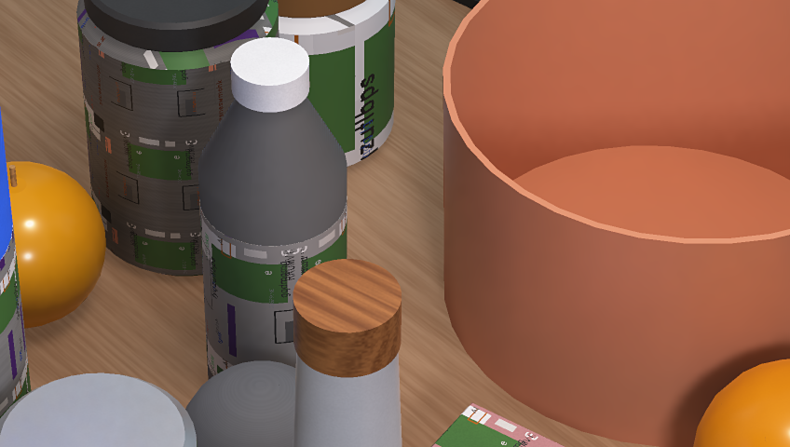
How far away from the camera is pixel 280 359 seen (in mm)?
1108

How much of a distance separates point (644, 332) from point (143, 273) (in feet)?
0.794

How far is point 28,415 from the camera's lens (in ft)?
3.228

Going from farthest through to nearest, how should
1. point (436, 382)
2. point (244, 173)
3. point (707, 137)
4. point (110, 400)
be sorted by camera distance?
point (707, 137)
point (436, 382)
point (244, 173)
point (110, 400)

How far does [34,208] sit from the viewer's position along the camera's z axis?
113.9 cm

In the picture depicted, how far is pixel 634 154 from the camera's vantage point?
1265mm

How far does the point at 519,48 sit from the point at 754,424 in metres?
0.239

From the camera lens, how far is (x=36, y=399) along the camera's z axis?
990 millimetres

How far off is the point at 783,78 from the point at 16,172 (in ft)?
1.127

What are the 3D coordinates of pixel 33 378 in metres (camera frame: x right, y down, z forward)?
(-0.153, 0.065, 1.155)

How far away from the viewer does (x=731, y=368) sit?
1.099 metres

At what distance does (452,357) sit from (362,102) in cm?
13.6

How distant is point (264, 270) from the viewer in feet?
3.531

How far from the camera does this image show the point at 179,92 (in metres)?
1.129

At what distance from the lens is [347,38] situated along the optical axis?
120.4 centimetres

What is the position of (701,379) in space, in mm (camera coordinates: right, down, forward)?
(124, 63, 1101)

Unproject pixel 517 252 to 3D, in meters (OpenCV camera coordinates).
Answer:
(0.049, 0.012, 1.094)

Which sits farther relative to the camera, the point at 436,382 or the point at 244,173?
the point at 436,382

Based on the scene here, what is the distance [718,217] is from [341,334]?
517mm

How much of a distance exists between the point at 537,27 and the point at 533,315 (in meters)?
0.156

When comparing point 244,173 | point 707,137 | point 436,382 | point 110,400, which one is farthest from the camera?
point 707,137

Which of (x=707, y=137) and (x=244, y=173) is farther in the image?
(x=707, y=137)
